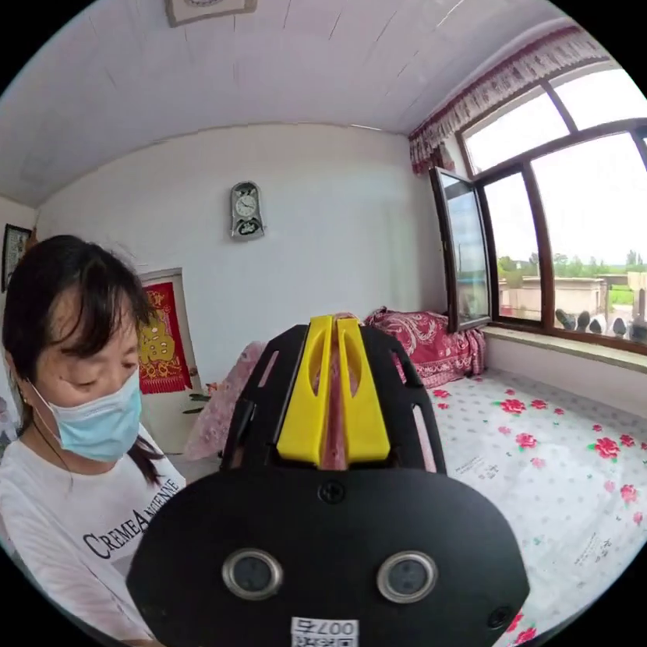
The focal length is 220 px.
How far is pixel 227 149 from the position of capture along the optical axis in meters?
1.368

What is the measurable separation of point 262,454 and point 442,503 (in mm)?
52

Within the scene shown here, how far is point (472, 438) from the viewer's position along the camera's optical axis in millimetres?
819

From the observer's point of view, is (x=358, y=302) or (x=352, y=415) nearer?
(x=352, y=415)

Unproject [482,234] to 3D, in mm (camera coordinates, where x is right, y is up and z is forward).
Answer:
(1352, 757, 1471)

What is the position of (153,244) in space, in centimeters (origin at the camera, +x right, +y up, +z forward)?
(-131.4, 61.2, 132.9)

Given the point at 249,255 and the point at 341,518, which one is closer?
the point at 341,518

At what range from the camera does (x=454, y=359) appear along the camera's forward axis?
4.663ft

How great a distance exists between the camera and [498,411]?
95.1cm

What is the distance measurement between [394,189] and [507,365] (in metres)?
1.761

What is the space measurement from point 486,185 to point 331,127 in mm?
1500

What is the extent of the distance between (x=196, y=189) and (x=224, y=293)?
87.9 cm

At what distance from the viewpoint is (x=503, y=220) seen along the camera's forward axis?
1318 millimetres

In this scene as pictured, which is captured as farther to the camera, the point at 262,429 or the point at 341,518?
the point at 262,429

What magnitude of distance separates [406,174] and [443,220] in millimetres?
816

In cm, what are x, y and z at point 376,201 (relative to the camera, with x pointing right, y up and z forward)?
(46.4, 106.1, 170.0)

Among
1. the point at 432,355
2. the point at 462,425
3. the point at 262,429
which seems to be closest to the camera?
the point at 262,429

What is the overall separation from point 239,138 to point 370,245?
1477 mm

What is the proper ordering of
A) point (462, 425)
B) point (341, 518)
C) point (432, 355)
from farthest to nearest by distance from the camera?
1. point (432, 355)
2. point (462, 425)
3. point (341, 518)

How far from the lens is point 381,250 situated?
1737 mm

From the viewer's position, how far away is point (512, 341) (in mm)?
1223

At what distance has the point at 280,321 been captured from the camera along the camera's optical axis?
62.97 inches

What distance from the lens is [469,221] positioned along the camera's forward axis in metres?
1.442
